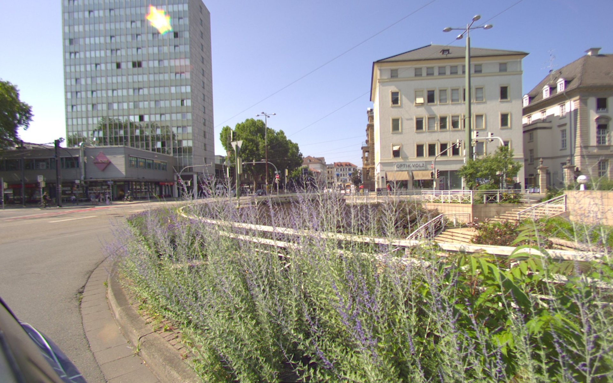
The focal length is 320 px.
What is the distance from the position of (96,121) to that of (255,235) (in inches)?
2652

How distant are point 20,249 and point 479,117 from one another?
49473 mm

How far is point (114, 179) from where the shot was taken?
5091cm

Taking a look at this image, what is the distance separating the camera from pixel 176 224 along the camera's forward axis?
480 cm

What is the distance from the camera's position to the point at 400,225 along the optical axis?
20.8m

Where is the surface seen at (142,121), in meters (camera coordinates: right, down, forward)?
(-35.52, -15.03, 71.11)

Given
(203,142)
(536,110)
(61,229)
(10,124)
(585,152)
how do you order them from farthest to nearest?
(203,142) → (536,110) → (10,124) → (585,152) → (61,229)

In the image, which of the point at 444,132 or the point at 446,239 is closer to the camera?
the point at 446,239

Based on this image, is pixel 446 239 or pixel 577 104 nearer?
pixel 446 239

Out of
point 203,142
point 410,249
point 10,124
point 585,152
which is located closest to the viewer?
point 410,249

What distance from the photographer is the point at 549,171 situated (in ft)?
160

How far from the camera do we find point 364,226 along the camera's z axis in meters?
23.8

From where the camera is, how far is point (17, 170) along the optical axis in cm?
5178

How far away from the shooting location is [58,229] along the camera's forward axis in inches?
525

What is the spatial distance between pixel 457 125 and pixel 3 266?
160 feet

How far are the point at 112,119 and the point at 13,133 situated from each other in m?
21.5

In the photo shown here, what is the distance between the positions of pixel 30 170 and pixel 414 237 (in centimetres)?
5994

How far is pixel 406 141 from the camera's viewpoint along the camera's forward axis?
148 feet

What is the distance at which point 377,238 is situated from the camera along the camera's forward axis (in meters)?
21.8

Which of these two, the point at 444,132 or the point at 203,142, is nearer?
the point at 444,132

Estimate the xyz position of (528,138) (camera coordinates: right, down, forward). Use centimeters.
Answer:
(3649, -814, 5126)

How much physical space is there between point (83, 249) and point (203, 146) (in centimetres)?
6581

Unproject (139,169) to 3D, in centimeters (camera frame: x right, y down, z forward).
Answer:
(-2800, -351, 5500)
